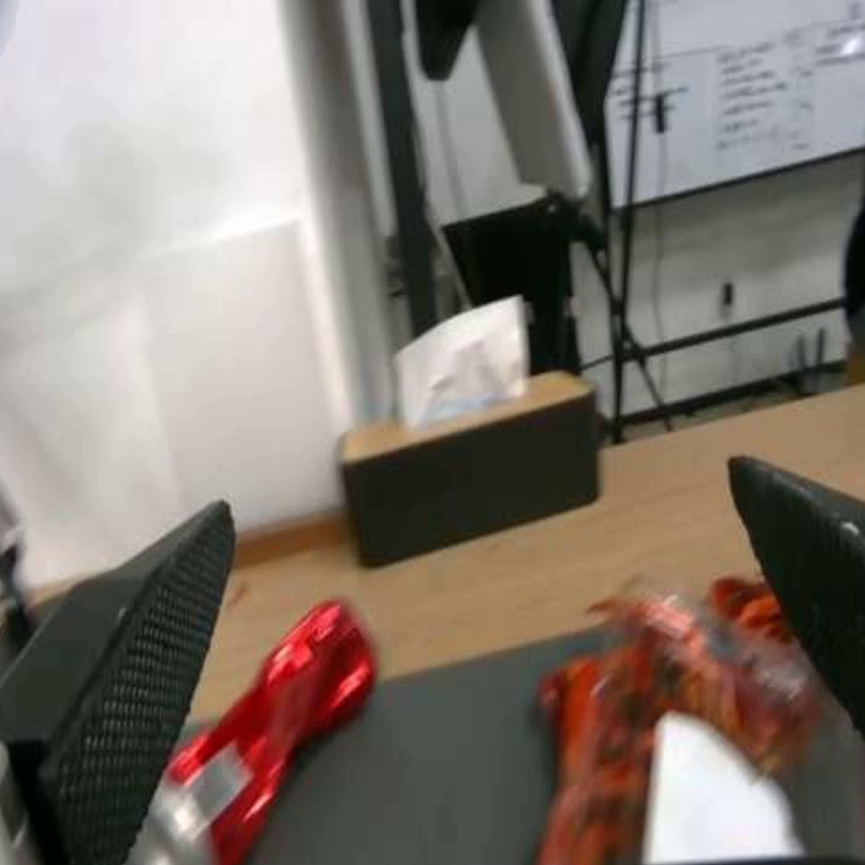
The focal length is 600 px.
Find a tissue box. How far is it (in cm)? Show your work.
Pixel: (466, 476)
Endpoints: (348, 503), (596, 430)
Span in pixels = √((596 - 348)² + (503 - 430)²) = 259 px
Real span ≈ 22.3 cm
Depth = focal length × real span / span in pixels = 600 × 22.3 / 259 = 51.7 cm
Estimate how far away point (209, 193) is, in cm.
56.0
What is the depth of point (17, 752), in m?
0.07
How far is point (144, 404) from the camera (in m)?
0.61
